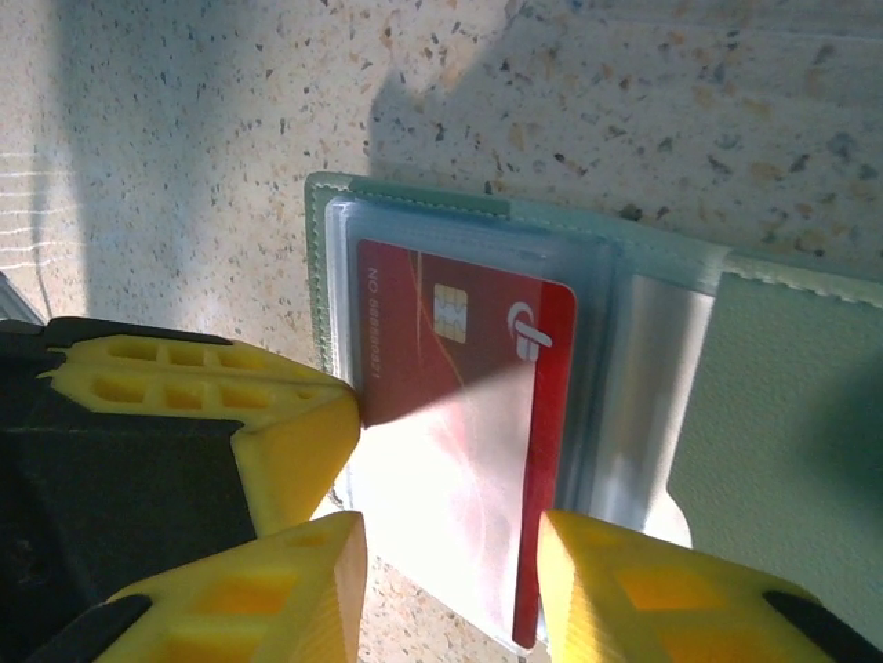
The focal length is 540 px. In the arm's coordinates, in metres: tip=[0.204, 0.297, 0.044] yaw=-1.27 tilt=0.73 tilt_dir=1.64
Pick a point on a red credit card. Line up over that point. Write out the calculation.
Red credit card: at (455, 373)
Going straight down, the gripper lands at: (523, 483)
Offset right in the image: about -0.017 m
Offset up in the image: about 0.020 m
Image right, in the arm's axes = (cos(yaw), sin(yaw)) = (cos(-1.27), sin(-1.27)) = (0.296, -0.955)
Image up, in the arm's axes = (-sin(yaw), cos(yaw)) = (0.955, 0.296)
Move = offset right * image right + offset up * image up = -0.017 * (0.296, -0.955) + 0.020 * (0.955, 0.296) = (0.014, 0.022) m
New position = tip + move = (0.204, 0.297) + (0.014, 0.022) = (0.218, 0.319) m
Length of the move = sqrt(0.014^2 + 0.022^2) = 0.026 m
Lined up already (within 0.02 m)? 0.026 >= 0.02, so no
